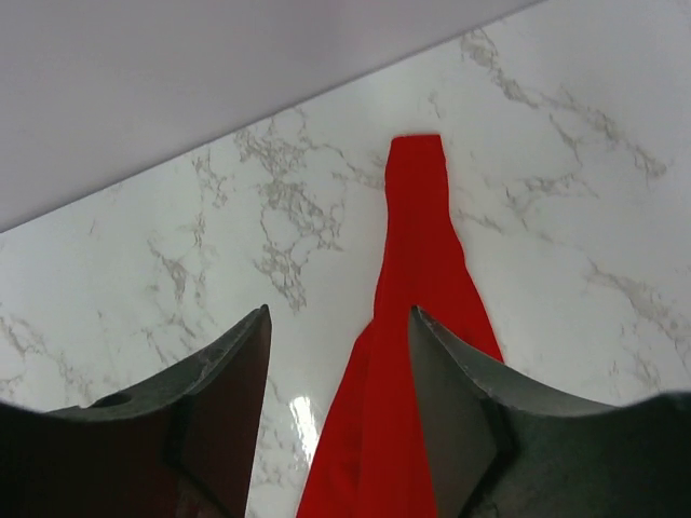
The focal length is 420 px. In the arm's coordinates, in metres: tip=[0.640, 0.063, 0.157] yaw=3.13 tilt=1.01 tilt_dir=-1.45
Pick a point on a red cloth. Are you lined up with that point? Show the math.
Red cloth: at (370, 469)
Spot straight below the gripper: (378, 317)
Gap right in the image: about -0.005 m
Gap up in the image: about -0.092 m
Image right, in the arm's axes = (cos(yaw), sin(yaw)) = (cos(3.13), sin(3.13)) = (-1.000, 0.012)
Image up, in the arm's axes = (-sin(yaw), cos(yaw)) = (-0.012, -1.000)
Move = gap right * image right + gap up * image up = -0.005 * (-1.000, 0.012) + (-0.092) * (-0.012, -1.000) = (0.006, 0.092) m
Goal = tip + move = (0.640, 0.063) + (0.006, 0.092) = (0.646, 0.155) m
Length of the move = sqrt(0.006^2 + 0.092^2) = 0.092 m
Lined up (within 0.02 m)? 0.092 >= 0.02, so no
